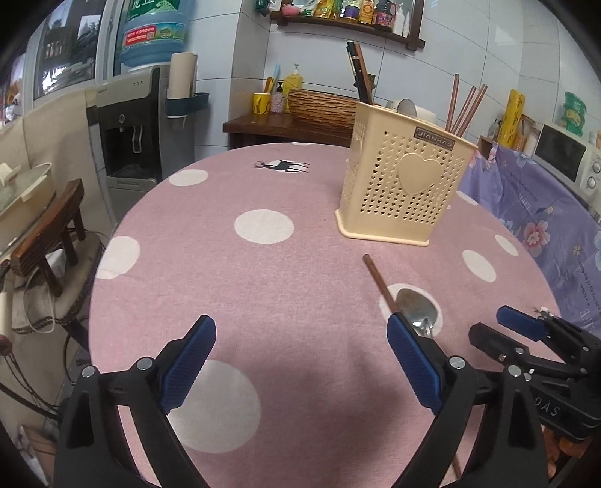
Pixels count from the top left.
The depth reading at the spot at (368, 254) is 247 millimetres.
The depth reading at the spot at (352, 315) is 192 millimetres.
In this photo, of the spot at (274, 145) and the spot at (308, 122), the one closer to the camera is the spot at (274, 145).
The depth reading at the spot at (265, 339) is 165 millimetres.
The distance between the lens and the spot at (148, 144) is 597 millimetres.
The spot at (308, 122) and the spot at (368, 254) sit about 718 millimetres from each other.
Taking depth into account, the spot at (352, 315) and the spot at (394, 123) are 181 millimetres apart.
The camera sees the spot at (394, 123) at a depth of 180 millimetres.
